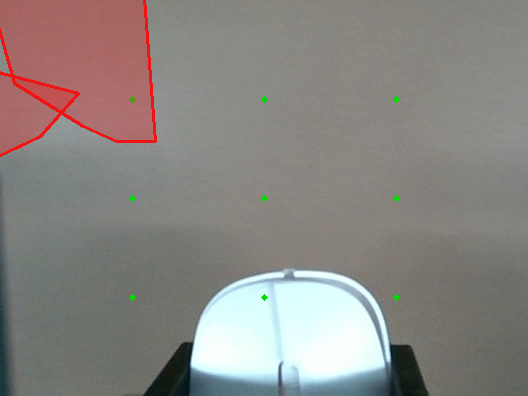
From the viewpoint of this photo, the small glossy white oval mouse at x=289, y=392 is 13.2 cm away.
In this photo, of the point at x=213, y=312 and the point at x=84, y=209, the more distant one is the point at x=84, y=209.
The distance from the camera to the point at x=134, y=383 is 32.8 cm.
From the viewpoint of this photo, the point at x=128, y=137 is 31.7 cm away.
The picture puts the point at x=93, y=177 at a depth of 32.2 cm.
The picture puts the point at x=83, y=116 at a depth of 32.0 cm.
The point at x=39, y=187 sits 32.8 cm from the camera.
